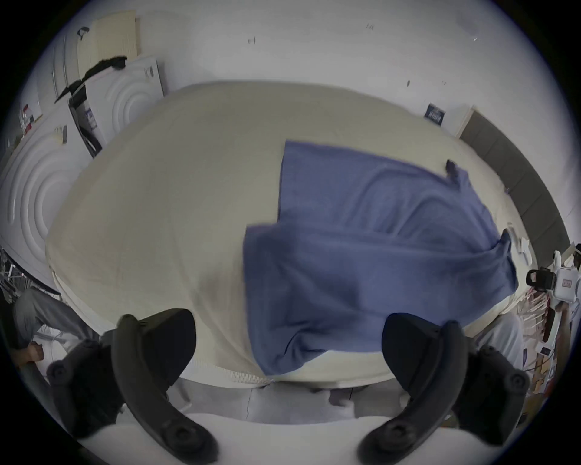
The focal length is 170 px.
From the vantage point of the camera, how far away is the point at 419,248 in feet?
0.642

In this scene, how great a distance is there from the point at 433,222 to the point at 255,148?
1.103 feet

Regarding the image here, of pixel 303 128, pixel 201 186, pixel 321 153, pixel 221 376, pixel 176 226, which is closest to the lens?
pixel 221 376

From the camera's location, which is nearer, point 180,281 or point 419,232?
point 180,281

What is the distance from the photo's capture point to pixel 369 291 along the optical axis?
17.0 cm

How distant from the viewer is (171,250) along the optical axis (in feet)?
0.587

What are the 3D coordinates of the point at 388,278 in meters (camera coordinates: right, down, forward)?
(0.115, 0.053, 0.178)

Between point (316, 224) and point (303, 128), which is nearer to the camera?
point (316, 224)

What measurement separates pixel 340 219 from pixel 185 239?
19.7 cm

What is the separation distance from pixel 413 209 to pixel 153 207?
409mm

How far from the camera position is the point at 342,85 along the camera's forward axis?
2.452 ft

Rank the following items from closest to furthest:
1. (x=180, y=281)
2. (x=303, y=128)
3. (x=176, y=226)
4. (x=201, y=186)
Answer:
(x=180, y=281), (x=176, y=226), (x=201, y=186), (x=303, y=128)

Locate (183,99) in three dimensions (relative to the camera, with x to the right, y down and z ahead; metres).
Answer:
(-0.460, -0.575, 0.493)

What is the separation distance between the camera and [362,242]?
0.197m

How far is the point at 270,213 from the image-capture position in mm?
214

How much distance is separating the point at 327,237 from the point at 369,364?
0.513ft

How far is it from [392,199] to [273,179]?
0.615 feet

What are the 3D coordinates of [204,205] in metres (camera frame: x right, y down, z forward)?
(-0.118, -0.038, 0.214)

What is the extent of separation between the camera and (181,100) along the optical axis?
0.490 m

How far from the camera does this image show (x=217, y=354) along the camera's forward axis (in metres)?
0.131

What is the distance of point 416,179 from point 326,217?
0.756ft

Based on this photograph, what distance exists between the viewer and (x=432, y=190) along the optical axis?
10.21 inches

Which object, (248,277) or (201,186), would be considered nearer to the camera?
(248,277)
